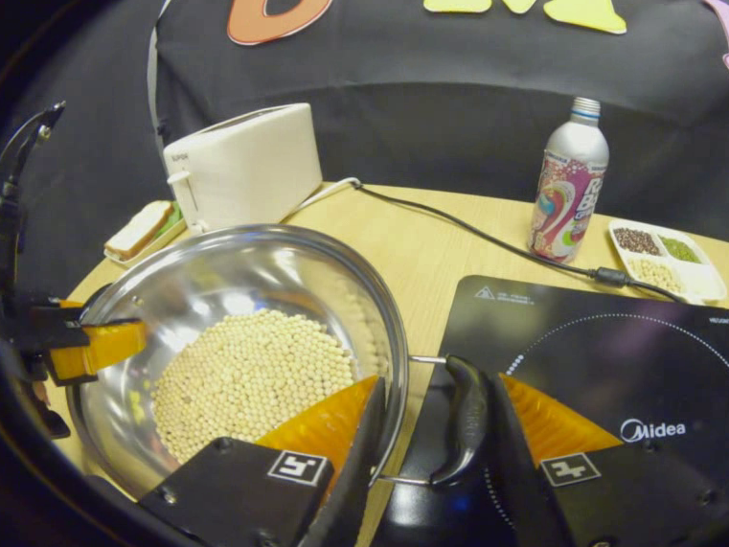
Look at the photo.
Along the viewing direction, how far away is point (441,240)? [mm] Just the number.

348

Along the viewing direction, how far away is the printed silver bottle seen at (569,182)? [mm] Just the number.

228

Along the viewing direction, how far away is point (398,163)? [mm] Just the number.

550

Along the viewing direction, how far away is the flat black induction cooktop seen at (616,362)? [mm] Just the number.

138

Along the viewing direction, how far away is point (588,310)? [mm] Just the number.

177

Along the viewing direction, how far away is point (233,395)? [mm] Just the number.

190

